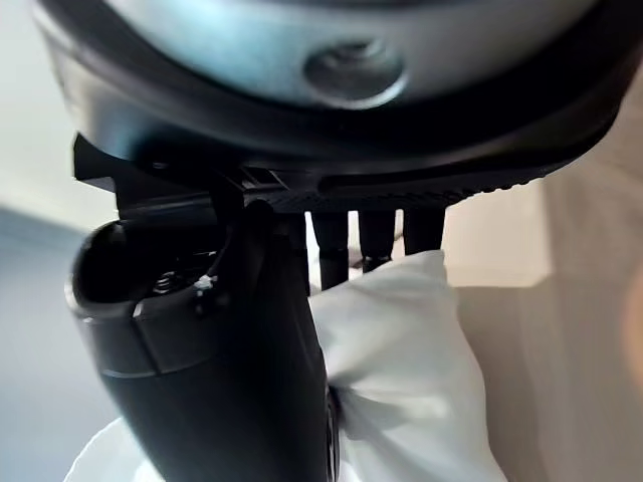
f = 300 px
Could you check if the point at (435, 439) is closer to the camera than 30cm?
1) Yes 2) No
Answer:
1
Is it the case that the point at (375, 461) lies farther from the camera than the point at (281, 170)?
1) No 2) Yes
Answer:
2
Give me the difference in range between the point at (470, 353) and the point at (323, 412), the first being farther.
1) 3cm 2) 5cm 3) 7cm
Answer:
2
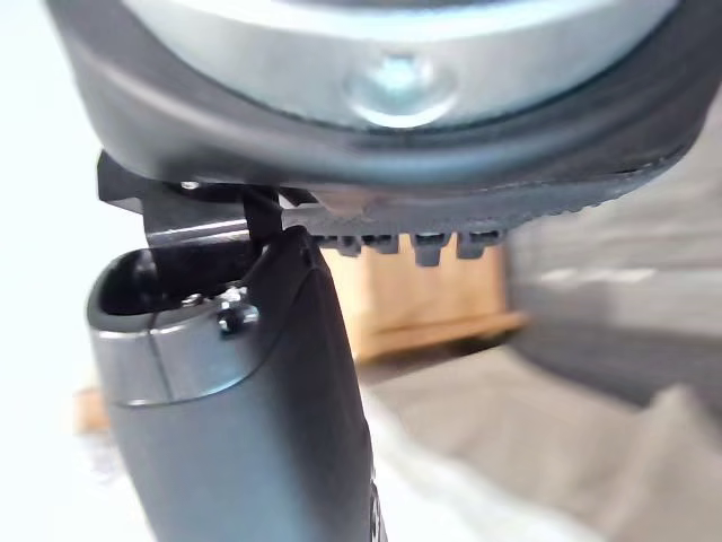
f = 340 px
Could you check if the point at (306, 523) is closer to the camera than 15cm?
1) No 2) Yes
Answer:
2
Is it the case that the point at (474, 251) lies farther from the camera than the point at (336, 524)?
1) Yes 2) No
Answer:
1
